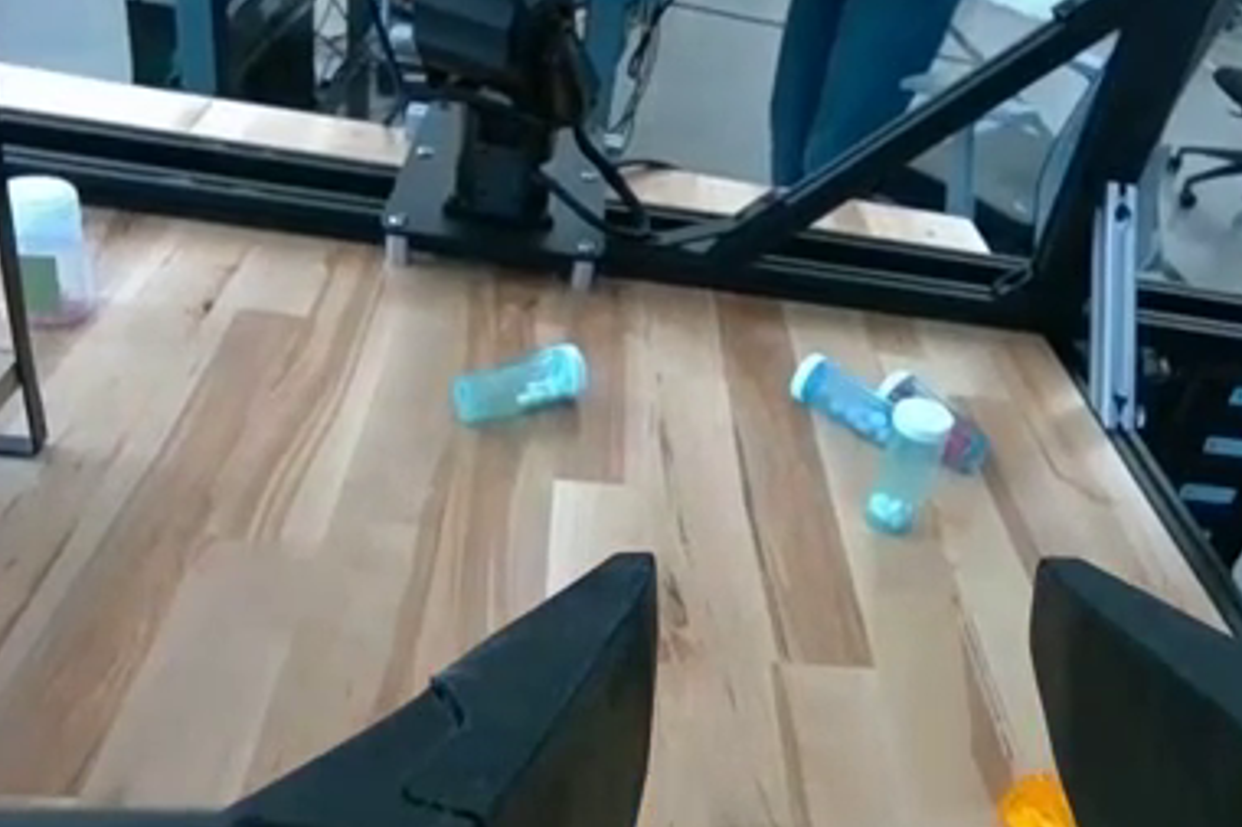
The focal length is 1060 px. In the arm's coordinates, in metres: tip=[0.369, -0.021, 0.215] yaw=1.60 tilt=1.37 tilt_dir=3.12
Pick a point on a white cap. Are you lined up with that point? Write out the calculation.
White cap: pixel (926, 420)
Going straight down, the gripper lands: below the image
Gap right in the image ~ 0.094 m
Gap up in the image ~ 0.318 m
Image right, in the arm's axes = (cos(yaw), sin(yaw)) = (cos(1.60), sin(1.60)) = (-0.029, 1.000)
Image up, in the arm's axes = (-sin(yaw), cos(yaw)) = (-1.000, -0.029)
Move = gap right * image right + gap up * image up = 0.094 * (-0.029, 1.000) + 0.318 * (-1.000, -0.029) = (-0.321, 0.085) m
Target = tip + move = (0.369, -0.021) + (-0.321, 0.085) = (0.048, 0.064) m
Distance to move = sqrt((-0.321)**2 + 0.085**2) = 0.332 m
Lined up (within 0.02 m)? 0.332 >= 0.02, so no
